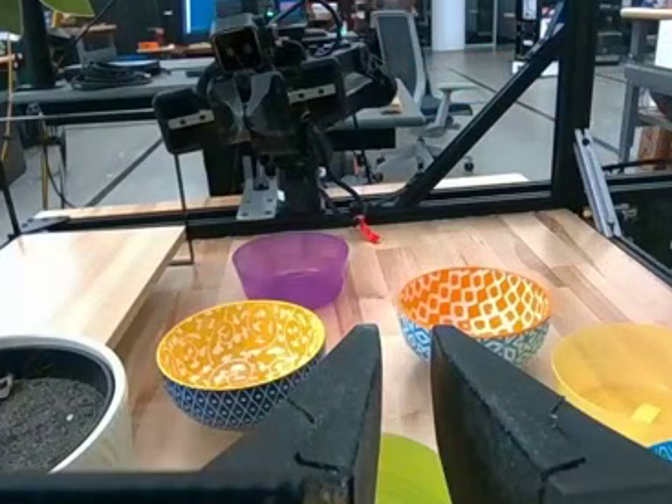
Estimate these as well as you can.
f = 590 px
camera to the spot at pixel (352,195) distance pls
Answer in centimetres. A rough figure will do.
85 cm.
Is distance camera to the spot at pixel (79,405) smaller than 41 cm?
Yes
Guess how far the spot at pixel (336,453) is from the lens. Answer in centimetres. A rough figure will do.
The depth is 6 cm.
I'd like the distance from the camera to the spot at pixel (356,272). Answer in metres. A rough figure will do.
0.67 m or so.
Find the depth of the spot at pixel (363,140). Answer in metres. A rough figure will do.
It's about 1.20 m away.
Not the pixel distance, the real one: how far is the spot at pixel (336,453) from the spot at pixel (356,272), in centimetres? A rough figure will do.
Close to 61 cm.
